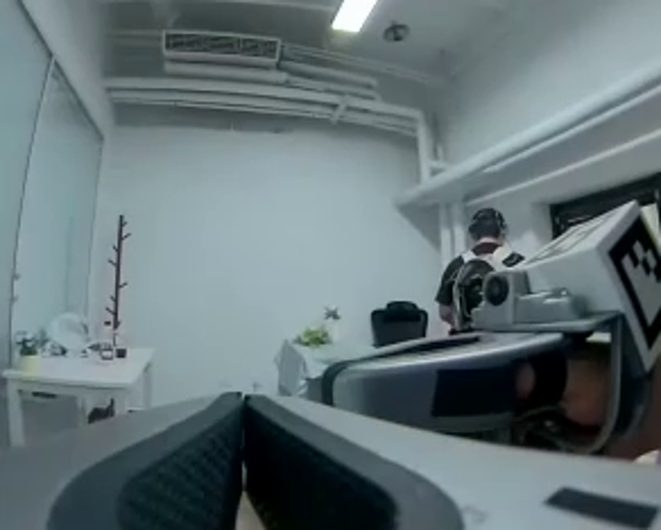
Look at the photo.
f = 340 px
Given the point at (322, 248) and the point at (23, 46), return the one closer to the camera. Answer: point at (23, 46)
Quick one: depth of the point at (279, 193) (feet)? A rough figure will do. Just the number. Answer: 10
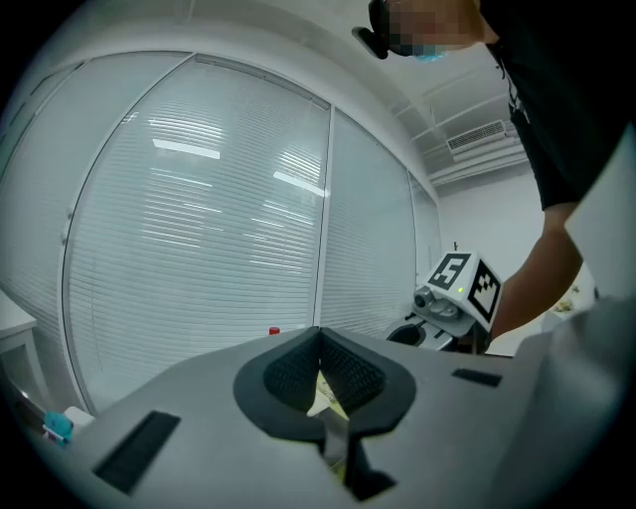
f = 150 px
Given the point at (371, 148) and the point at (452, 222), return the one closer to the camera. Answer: point at (371, 148)
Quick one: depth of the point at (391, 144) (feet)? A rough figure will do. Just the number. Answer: 4
